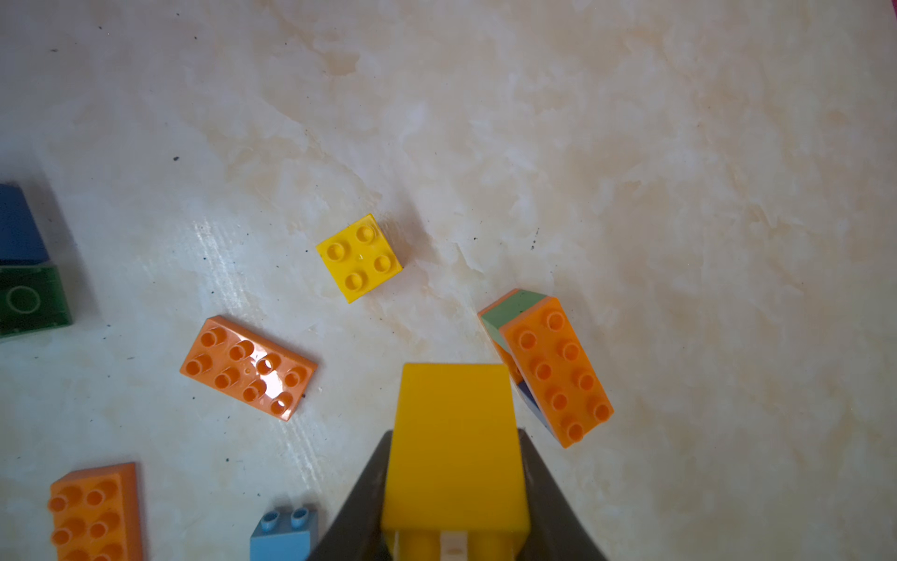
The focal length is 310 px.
**A graduated filter darkens the photo progressively toward its bottom edge. Which of the orange brick at pixel (235, 361) or the blue brick at pixel (285, 536) gets darkened more?**
the blue brick

**To move the blue brick at pixel (285, 536) toward the frame edge it is already nearest, should the wrist yaw right or left?**
right

**Measuring sideways from the orange brick at pixel (235, 361), which edge of the frame, right or left, could a ruler reach in the shortest distance?**
left

**To find the blue brick at pixel (285, 536) in a copy of this photo rotated 180 degrees, should you look on the right or left?**
right

